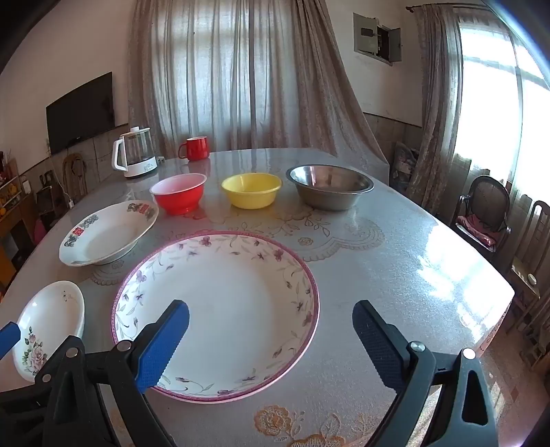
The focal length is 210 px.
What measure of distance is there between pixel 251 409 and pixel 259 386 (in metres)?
0.032

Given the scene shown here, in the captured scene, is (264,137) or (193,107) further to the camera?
(264,137)

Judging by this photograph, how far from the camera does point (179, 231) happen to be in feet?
1.067

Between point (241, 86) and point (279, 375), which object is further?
point (241, 86)

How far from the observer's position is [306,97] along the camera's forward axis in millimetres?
1536

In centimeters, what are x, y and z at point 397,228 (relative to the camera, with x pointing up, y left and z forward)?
(2.2, -23.4, 33.9)

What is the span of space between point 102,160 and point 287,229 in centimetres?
227.4

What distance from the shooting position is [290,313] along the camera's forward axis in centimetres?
19.1

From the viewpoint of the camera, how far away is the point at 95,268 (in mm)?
242

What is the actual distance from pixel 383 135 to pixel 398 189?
2.329 ft

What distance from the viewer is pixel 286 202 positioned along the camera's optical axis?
41.6cm

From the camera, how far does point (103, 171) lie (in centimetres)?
160.0

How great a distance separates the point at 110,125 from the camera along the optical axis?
4.517ft

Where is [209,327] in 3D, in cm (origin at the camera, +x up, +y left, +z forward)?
(-8.1, 5.6, 17.9)

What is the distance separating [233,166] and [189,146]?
0.741ft

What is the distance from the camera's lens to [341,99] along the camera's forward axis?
1565 mm

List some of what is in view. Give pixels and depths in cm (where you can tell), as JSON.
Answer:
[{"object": "purple-rimmed plate", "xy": [220, 268], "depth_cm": 24.5}, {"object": "red bowl", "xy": [179, 192]}, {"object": "rose plate", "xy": [47, 319]}, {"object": "red-character plate", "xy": [106, 234], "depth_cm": 30.2}]

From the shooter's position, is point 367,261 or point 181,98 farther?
point 181,98
